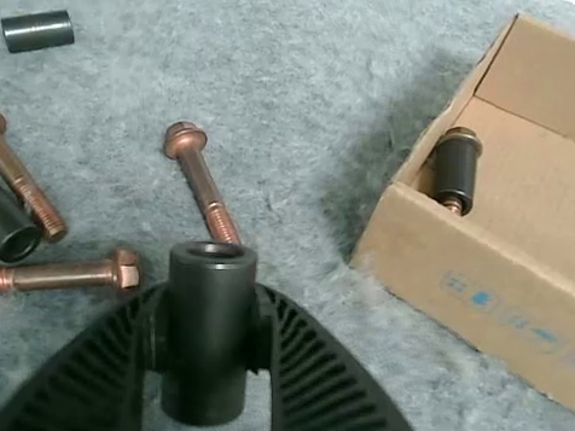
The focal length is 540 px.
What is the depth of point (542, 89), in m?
0.28
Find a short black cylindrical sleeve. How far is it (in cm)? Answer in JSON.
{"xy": [201, 374], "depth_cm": 11.9}
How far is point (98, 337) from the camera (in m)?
0.10
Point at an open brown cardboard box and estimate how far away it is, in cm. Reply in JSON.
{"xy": [489, 267], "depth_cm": 17.5}
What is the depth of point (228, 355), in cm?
12.0
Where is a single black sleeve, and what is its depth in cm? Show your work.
Position in the image: (38, 29)
Edges: (4, 36), (73, 26)
Size in pixels = √((73 - 4)² + (36 - 26)²) = 70 px
Real size ≈ 3.4 cm
Distance from the camera = focal length × real size / size in pixels = 540 × 3.4 / 70 = 26.2 cm
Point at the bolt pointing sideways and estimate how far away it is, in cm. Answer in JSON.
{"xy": [38, 277], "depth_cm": 19.4}
